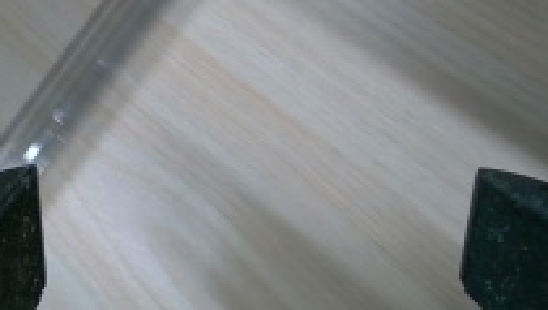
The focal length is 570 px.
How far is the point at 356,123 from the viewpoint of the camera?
13.4cm

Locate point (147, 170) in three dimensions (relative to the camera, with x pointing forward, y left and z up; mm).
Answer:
(144, 33, -4)

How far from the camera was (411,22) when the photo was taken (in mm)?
135

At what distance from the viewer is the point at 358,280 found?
0.416 ft

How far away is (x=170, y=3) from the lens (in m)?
0.152

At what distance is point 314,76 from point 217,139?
0.091 ft

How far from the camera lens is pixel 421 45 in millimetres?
134

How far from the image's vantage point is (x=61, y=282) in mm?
143

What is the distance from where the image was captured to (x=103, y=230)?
5.64 inches

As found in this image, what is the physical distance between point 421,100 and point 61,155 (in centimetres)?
9.4

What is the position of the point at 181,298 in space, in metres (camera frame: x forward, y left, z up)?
(0.135, 0.023, -0.035)

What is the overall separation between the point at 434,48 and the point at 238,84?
4.6 centimetres

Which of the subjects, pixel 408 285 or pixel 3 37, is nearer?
pixel 408 285

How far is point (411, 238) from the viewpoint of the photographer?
0.413ft

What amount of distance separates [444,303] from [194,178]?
0.063m

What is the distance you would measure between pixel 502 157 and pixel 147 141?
0.083m

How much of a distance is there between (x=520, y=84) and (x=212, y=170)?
7.1 cm

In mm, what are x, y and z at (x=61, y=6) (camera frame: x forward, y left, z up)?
(160, 62, 44)

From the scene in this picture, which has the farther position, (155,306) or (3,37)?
(3,37)

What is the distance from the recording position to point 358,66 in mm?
136

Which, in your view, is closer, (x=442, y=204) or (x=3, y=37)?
(x=442, y=204)
